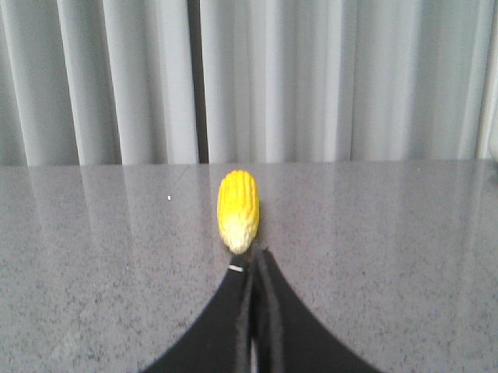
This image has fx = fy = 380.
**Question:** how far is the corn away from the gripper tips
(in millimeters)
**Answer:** 319

